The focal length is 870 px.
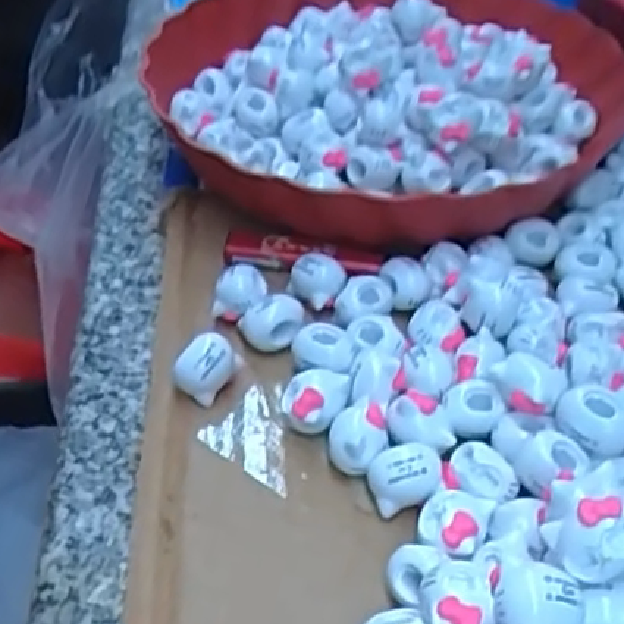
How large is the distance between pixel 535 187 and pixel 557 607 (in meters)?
0.190

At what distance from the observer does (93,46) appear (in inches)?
30.61

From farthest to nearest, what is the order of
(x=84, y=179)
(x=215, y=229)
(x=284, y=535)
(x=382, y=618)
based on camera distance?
(x=84, y=179)
(x=215, y=229)
(x=284, y=535)
(x=382, y=618)

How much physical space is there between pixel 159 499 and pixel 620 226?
245 mm

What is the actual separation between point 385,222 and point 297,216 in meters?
0.039

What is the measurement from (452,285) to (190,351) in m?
0.114

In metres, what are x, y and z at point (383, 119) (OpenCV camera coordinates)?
(0.032, -0.085, 0.390)

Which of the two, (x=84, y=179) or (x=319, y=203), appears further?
(x=84, y=179)

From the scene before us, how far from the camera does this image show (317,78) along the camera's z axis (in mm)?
434

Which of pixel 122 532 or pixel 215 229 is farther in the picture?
pixel 215 229

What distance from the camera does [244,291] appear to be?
36.2 centimetres

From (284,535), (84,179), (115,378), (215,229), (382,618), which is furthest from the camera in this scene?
(84,179)

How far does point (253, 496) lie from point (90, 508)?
0.060m

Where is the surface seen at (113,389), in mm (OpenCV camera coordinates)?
(-82, 32, 354)

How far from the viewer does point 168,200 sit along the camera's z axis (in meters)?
0.441

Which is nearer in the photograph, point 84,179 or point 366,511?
point 366,511

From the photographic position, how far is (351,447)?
1.001 ft

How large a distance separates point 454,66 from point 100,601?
0.929ft

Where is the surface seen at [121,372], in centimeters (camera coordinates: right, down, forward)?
(-8.1, 2.5, 36.2)

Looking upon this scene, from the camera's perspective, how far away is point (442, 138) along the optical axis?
386 millimetres

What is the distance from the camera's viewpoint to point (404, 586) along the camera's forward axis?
270 millimetres

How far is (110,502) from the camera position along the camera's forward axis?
0.313 meters

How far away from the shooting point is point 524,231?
401mm
